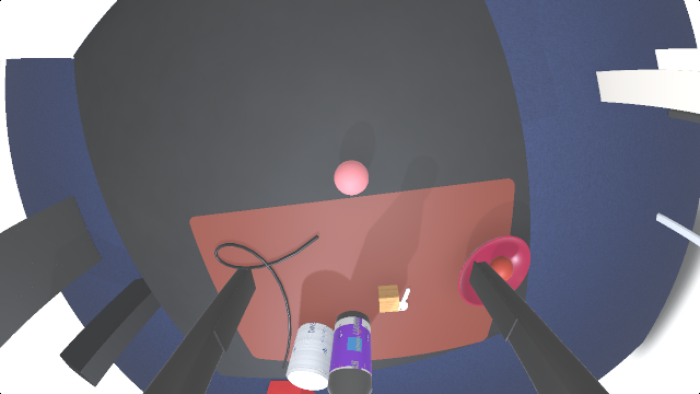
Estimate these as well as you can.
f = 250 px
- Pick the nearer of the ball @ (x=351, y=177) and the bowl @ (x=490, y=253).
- the ball
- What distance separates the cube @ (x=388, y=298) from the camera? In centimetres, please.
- approximately 35.2 centimetres
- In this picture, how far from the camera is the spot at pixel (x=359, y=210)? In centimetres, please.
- approximately 34.2 centimetres
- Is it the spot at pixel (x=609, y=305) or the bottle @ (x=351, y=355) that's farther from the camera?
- the spot at pixel (x=609, y=305)
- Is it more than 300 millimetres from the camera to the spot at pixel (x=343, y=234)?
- yes
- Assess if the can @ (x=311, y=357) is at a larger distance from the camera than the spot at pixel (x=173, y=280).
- no
